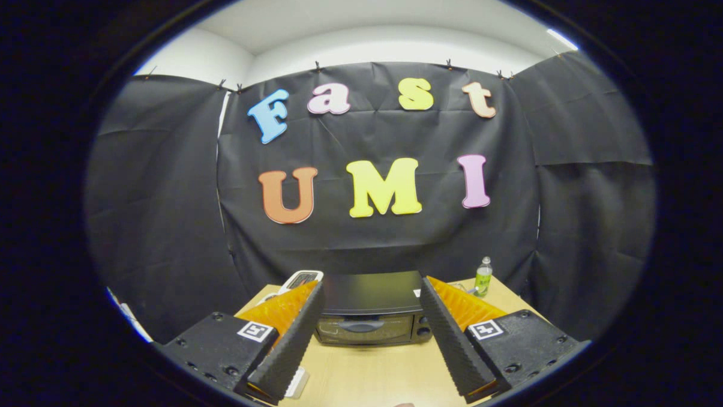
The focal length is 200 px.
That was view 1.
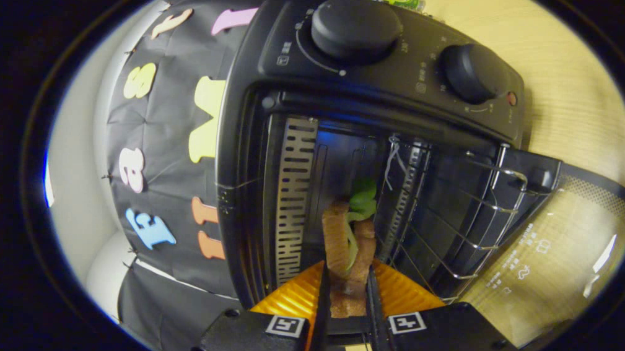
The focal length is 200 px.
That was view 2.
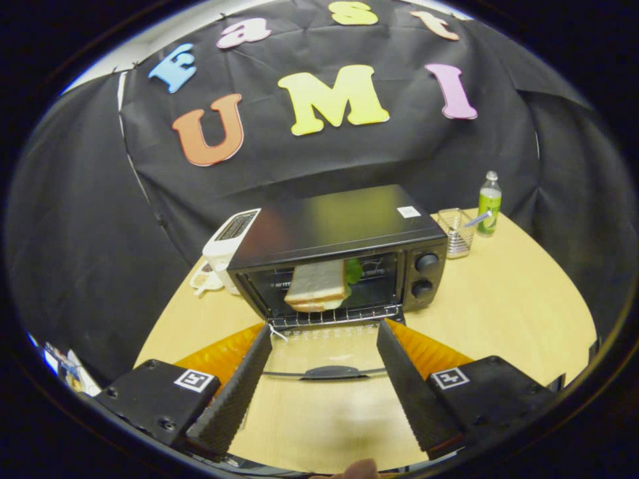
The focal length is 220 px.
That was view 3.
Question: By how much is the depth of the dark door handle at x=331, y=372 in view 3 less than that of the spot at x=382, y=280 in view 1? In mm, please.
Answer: 266 millimeters

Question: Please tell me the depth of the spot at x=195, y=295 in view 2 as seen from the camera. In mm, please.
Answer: ~735 millimeters

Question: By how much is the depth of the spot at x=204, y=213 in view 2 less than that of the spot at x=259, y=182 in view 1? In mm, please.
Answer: 245 millimeters

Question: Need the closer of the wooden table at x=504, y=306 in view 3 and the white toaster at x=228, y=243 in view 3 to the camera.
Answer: the wooden table

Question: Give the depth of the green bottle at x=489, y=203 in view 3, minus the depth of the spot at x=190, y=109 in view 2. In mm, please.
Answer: -179 millimeters

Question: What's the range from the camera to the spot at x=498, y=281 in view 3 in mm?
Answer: ~330 millimeters

